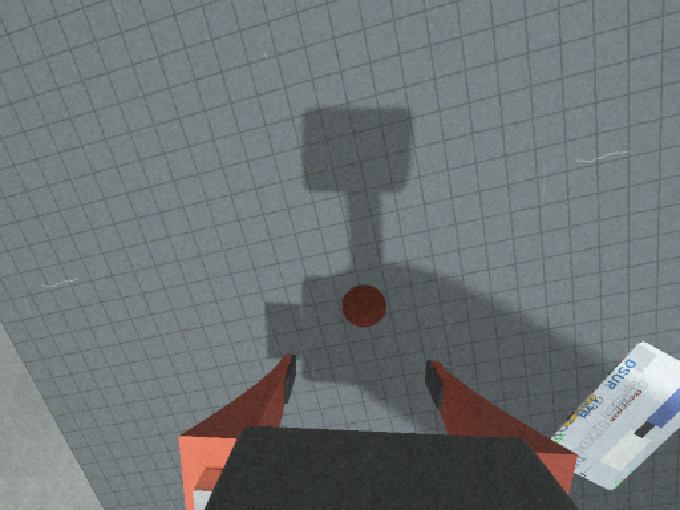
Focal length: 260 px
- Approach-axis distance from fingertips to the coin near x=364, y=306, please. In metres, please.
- about 0.02 metres
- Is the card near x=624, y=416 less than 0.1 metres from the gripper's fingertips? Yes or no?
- no
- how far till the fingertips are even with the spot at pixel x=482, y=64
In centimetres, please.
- about 2 centimetres
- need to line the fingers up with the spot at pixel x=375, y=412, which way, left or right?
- right
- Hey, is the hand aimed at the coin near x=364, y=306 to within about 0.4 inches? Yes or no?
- no
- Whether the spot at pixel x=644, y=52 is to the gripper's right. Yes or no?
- yes
